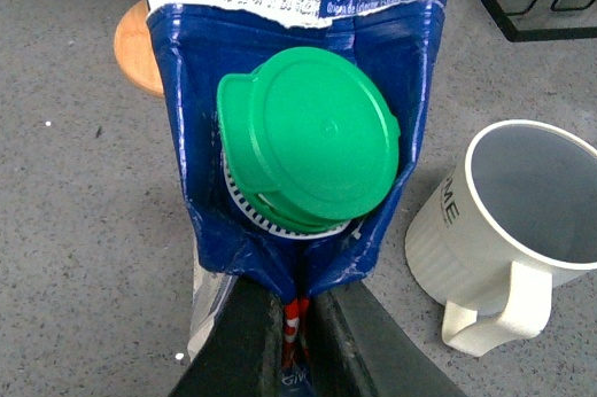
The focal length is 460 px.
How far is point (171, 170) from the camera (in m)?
0.321
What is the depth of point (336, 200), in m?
0.072
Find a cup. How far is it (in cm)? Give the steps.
Position in the image: (524, 187)
Endpoints: (439, 301), (595, 150)
Size in pixels = sqrt((595 - 439)^2 + (301 - 150)^2) = 217 px
True size ≈ 11.5 cm
Depth = focal length * true size / size in pixels = 460 * 11.5 / 217 = 24.4 cm
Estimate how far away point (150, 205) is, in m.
0.304
